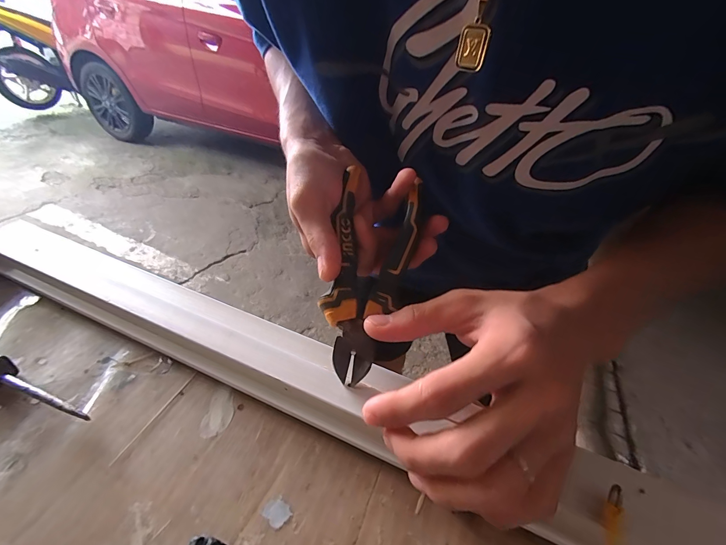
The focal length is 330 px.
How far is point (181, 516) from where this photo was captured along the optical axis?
0.521 feet

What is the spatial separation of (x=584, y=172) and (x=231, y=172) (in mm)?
2656

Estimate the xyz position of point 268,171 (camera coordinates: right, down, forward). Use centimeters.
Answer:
(-74.6, -79.4, 261.4)

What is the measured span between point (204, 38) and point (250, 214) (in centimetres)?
111.8

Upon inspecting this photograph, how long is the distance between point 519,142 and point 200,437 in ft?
0.841

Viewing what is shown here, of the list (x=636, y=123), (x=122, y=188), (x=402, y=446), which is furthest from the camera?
(x=122, y=188)

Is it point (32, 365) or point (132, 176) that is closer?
point (32, 365)

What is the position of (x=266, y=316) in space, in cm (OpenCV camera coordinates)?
(-39.4, 18.1, 135.3)

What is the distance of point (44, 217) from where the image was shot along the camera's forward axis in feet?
6.043

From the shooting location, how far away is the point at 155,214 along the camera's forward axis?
1.913 m

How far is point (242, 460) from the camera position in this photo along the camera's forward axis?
179 mm

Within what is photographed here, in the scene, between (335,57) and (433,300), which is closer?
(433,300)

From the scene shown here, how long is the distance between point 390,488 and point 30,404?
21.5 centimetres

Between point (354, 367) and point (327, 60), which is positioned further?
point (327, 60)

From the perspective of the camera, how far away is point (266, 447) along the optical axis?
7.27 inches

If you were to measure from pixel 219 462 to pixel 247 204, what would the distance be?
6.970ft

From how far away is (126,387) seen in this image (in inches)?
8.20

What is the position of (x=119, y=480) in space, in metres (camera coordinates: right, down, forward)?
(-0.124, 0.106, 0.170)

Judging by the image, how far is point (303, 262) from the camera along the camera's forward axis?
1.686 metres

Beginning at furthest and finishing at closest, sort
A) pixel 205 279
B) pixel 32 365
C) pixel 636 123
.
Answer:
1. pixel 205 279
2. pixel 32 365
3. pixel 636 123

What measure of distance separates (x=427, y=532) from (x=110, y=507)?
15.3cm

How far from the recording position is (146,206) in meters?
2.008

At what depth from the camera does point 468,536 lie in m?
0.157
